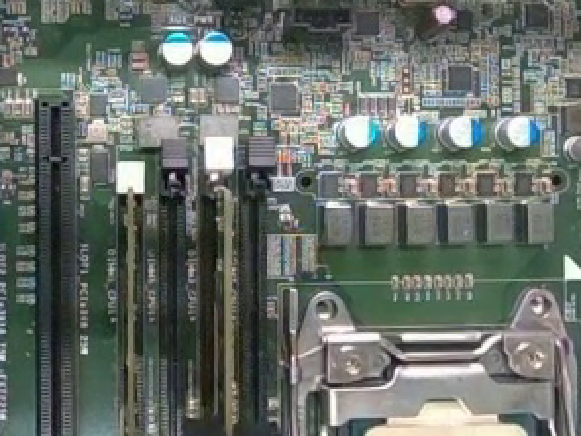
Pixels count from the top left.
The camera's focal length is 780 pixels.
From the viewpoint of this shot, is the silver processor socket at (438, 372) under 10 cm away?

no

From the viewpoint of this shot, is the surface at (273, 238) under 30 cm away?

yes

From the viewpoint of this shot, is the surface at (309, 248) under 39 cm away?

yes

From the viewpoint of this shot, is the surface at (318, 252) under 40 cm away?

yes

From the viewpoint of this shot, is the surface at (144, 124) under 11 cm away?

no

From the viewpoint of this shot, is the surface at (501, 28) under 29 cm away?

yes

